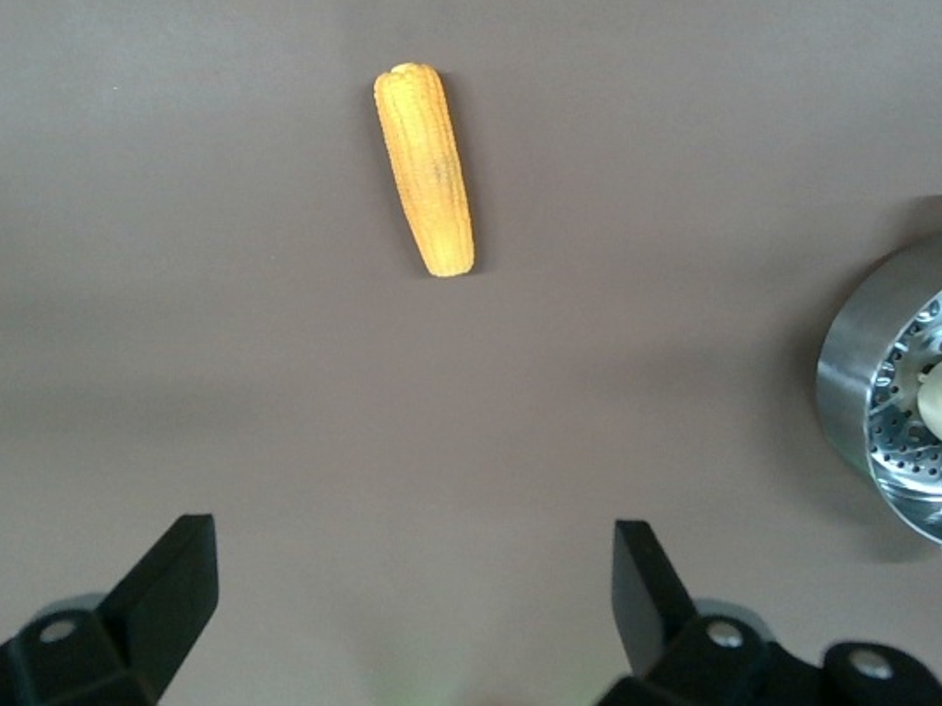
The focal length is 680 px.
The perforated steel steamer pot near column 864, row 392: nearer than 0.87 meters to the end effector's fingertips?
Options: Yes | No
Yes
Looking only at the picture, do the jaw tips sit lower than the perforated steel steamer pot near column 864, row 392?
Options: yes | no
yes
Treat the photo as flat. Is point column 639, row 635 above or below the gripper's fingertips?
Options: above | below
below
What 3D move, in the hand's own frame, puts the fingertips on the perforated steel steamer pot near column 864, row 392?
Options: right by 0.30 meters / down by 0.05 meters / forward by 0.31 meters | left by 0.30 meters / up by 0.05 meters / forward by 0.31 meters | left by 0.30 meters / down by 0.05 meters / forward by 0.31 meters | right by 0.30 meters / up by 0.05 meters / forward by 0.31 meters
right by 0.30 meters / down by 0.05 meters / forward by 0.31 meters
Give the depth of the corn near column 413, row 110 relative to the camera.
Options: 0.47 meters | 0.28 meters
0.47 meters
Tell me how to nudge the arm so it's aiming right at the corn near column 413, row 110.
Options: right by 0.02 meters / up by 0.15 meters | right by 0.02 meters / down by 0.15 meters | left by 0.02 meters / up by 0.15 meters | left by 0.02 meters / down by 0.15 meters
left by 0.02 meters / up by 0.15 meters
